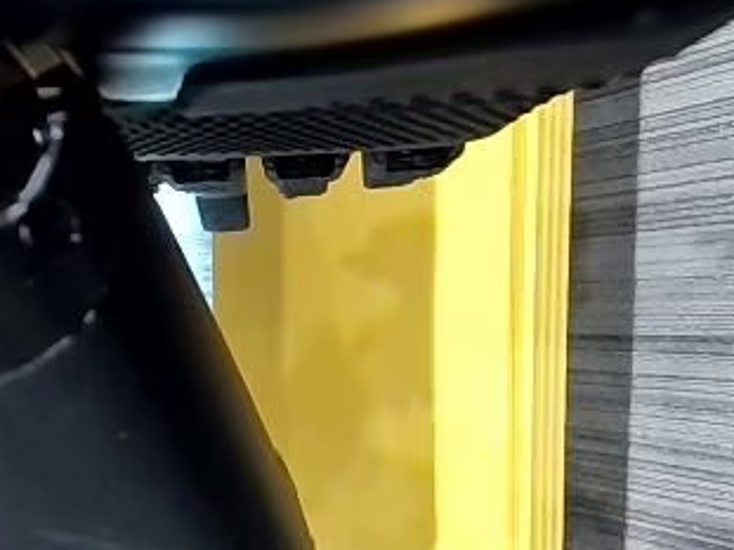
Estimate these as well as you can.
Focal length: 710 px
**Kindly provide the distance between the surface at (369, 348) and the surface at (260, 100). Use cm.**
About 63.9 cm.

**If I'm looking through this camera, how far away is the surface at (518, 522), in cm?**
The surface at (518, 522) sits about 59.7 cm away.

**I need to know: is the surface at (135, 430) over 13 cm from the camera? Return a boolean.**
false

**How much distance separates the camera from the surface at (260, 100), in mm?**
The surface at (260, 100) sits about 74 mm away.

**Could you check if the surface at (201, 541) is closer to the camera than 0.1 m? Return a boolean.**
true

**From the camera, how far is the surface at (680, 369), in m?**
It's 0.707 m away.

